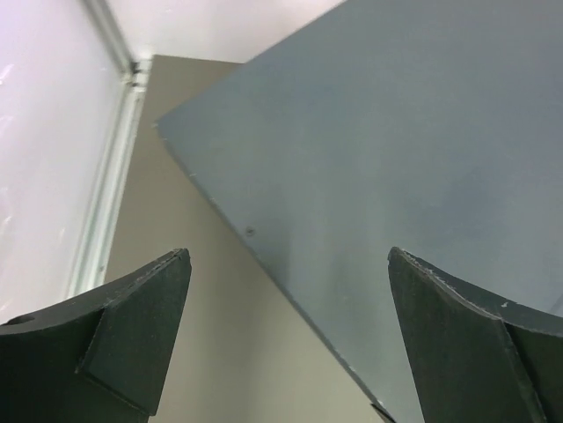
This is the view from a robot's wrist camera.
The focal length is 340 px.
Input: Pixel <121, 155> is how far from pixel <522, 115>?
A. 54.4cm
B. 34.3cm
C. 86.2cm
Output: A
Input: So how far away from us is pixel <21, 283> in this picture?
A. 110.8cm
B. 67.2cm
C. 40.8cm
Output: C
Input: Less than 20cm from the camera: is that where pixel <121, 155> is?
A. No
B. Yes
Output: A
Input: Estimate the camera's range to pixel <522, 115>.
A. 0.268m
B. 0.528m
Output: A
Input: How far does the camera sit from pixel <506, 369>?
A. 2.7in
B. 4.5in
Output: A
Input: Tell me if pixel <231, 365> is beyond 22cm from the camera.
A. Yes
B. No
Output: A
